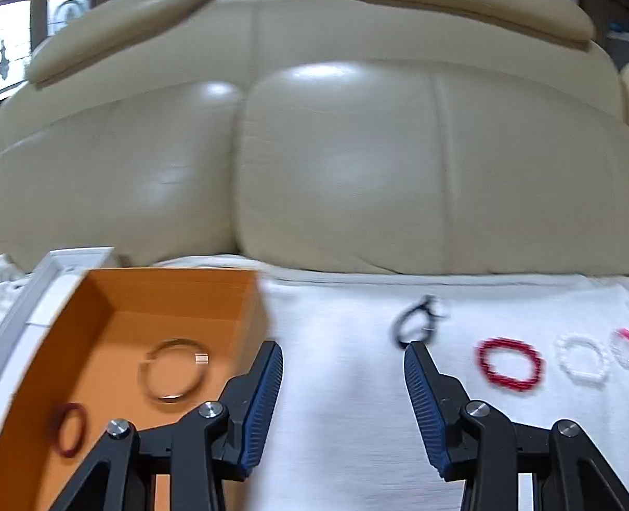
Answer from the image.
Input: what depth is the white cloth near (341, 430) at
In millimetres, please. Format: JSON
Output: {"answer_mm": 201}
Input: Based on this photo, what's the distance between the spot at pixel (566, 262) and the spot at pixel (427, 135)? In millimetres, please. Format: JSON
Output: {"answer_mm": 235}
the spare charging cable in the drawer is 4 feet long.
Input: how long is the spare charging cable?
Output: the spare charging cable is 4 feet long.
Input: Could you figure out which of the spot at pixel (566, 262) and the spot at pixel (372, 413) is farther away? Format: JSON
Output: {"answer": "spot at pixel (566, 262)"}
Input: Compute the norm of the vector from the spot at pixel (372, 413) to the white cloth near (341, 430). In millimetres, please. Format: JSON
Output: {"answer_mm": 26}
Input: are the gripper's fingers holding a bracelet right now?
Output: no, the gripper's fingers aren't holding anything.
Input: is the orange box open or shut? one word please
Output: open
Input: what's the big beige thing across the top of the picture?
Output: it's a padded, leather-look sofa back.
